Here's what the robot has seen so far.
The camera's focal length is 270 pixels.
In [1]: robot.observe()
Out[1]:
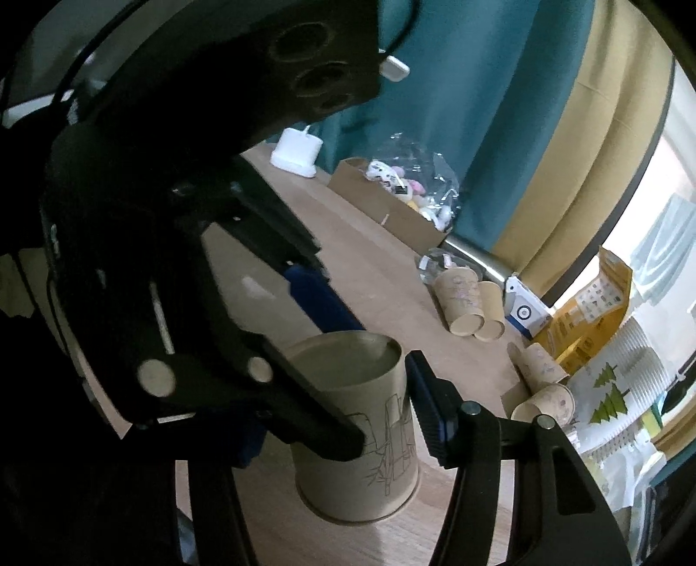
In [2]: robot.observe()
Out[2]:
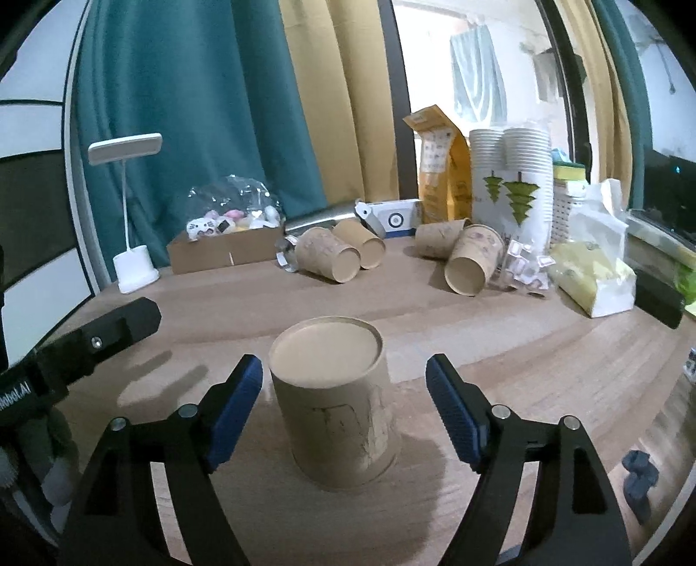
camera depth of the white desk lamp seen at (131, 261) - 0.442 metres
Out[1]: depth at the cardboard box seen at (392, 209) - 0.487 metres
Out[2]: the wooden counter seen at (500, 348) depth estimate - 0.208 metres
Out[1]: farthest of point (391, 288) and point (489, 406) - point (391, 288)
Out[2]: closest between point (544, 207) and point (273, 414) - point (273, 414)
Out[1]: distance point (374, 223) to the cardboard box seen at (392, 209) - 0.044 metres
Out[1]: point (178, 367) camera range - 0.041 metres
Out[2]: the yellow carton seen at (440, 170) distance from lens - 0.418 metres
